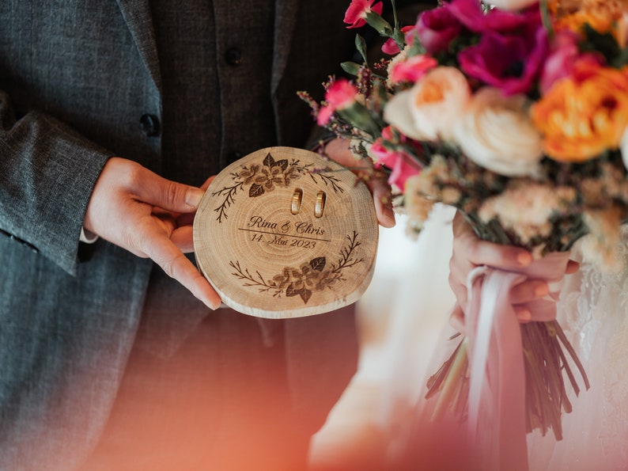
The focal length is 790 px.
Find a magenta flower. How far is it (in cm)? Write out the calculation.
Pixel: (507, 59)
Edge pixels: (460, 67), (546, 53)
Span in the image = √((546 − 460)² + (67 − 53)²) = 87 px
True span ≈ 6.1 cm
Distance from the camera = focal length × true span / span in the image = 790 × 6.1 / 87 = 55.4 cm
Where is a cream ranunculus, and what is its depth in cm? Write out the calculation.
Pixel: (500, 134)
Edge pixels: (471, 98), (534, 173)
Span in the image = √((534 − 471)² + (173 − 98)²) = 98 px
True span ≈ 6.6 cm
Distance from the camera = focal length × true span / span in the image = 790 × 6.6 / 98 = 53.2 cm
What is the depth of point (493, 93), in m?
0.555
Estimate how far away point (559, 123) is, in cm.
52.2
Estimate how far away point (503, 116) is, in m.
0.539
